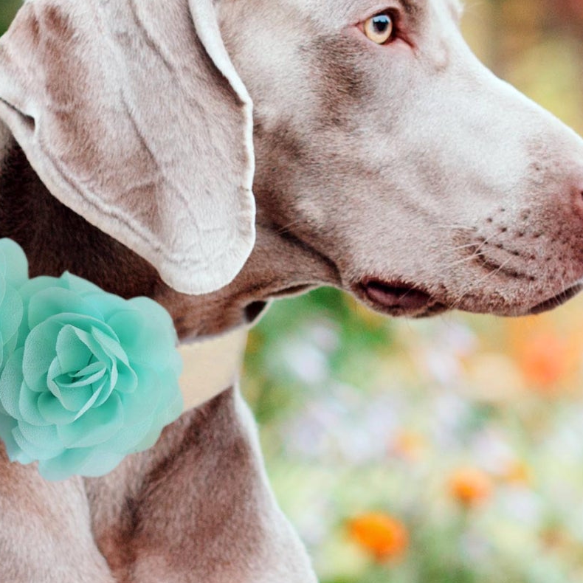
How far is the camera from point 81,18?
1.64 meters

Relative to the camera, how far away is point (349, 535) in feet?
11.0

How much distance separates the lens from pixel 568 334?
19.8 feet

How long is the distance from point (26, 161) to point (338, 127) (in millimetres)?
423

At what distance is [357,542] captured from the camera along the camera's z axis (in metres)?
3.27

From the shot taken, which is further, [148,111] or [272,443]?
[272,443]

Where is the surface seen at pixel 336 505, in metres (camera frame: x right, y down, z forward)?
(0.12, 0.56, 3.46)

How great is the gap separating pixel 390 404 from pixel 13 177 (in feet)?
8.16

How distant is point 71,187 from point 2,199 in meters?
0.21

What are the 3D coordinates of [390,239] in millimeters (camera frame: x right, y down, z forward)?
(136, -71, 1792)

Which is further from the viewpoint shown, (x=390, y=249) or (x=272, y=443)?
(x=272, y=443)

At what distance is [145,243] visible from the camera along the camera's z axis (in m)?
1.62

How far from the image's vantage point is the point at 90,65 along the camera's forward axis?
1619 mm

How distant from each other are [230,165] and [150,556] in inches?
21.1

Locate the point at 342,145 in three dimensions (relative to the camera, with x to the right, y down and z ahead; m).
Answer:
(0.07, -0.20, 1.77)

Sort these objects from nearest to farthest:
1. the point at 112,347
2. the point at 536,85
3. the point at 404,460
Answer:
the point at 112,347 → the point at 404,460 → the point at 536,85

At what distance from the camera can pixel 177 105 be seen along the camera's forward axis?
5.35ft

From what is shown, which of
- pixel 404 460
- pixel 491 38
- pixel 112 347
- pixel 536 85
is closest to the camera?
pixel 112 347

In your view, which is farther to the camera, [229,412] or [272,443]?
[272,443]

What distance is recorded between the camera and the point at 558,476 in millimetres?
4302

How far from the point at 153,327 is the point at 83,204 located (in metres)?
0.18

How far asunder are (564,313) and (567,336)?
26 cm

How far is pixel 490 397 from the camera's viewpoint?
449 centimetres
